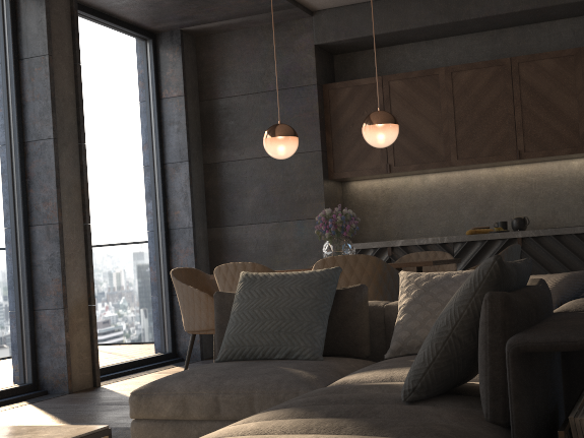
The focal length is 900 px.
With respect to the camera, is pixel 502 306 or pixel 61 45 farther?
pixel 61 45

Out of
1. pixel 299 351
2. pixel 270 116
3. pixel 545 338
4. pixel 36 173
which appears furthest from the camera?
pixel 270 116

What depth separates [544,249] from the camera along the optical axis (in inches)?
280

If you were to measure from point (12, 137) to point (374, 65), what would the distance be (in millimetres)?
3445

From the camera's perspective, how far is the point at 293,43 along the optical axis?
321 inches

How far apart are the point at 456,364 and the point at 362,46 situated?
6.02 m

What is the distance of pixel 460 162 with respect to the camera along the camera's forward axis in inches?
302

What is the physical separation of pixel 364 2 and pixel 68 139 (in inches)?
115

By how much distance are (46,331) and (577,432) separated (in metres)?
4.84

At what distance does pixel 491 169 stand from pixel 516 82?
82 cm

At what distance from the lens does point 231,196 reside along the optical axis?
8.35 metres

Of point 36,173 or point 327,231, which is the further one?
point 36,173

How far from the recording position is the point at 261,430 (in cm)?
229

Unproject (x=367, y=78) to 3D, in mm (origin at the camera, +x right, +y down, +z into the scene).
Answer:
(671, -1246, 8009)

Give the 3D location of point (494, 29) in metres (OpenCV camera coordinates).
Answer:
(1.79, -1.67, 7.92)

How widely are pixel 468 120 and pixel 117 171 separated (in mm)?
3014

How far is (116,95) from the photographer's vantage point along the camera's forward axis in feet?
25.3

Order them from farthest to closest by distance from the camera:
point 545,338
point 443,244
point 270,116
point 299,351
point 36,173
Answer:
point 270,116 → point 443,244 → point 36,173 → point 299,351 → point 545,338

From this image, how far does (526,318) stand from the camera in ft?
7.92

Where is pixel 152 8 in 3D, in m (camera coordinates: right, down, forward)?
(-1.15, -1.75, 7.55)

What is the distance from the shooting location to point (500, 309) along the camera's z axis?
2.34 m

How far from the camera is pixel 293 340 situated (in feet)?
12.9

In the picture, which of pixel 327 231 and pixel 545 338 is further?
pixel 327 231
